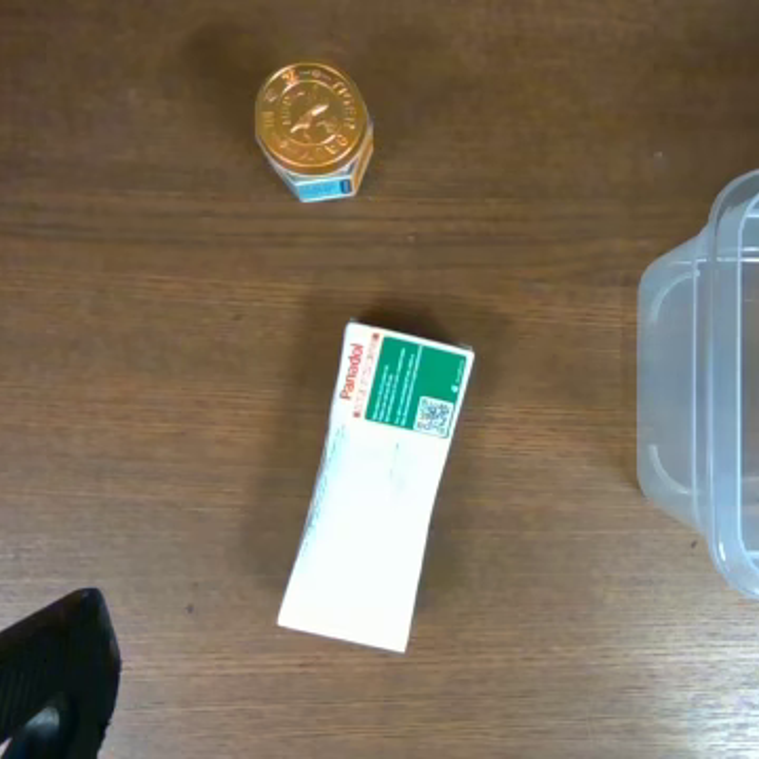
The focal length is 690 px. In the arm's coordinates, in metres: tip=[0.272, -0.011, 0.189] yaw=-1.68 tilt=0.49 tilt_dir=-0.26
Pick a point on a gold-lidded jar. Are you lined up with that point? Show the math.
Gold-lidded jar: at (313, 123)
Spot straight below the gripper: (415, 478)
Offset right in the image ≈ -0.039 m
Offset up in the image ≈ 0.127 m
Image right, in the arm's axes = (cos(yaw), sin(yaw)) = (cos(-1.68), sin(-1.68)) = (-0.109, -0.994)
Image up, in the arm's axes = (-sin(yaw), cos(yaw)) = (0.994, -0.109)
Move = offset right × image right + offset up × image up = -0.039 × (-0.109, -0.994) + 0.127 × (0.994, -0.109) = (0.130, 0.025) m
Target = tip + move = (0.272, -0.011) + (0.130, 0.025) = (0.402, 0.014) m
Length of the move = √(0.130² + 0.025²) = 0.132 m
Lined up (within 0.02 m)? 0.132 ≥ 0.02, so no
